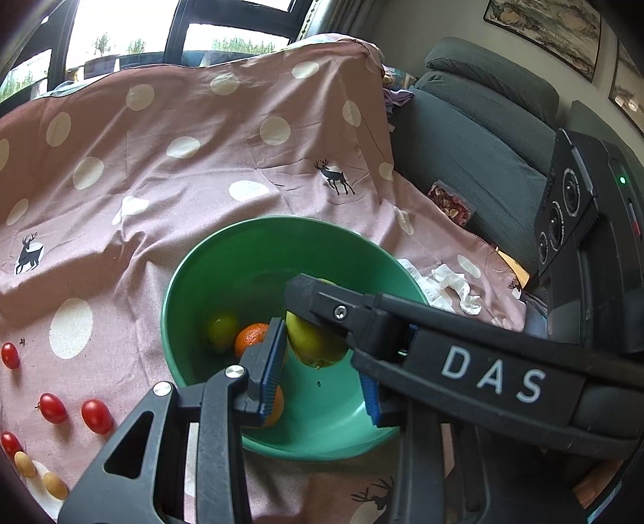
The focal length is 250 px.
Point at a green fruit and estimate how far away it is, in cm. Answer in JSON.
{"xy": [316, 346], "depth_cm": 10.4}
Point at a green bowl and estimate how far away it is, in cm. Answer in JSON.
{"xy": [238, 271], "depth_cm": 21.8}
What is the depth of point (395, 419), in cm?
6.6
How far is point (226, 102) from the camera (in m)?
0.415
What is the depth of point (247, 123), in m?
0.439
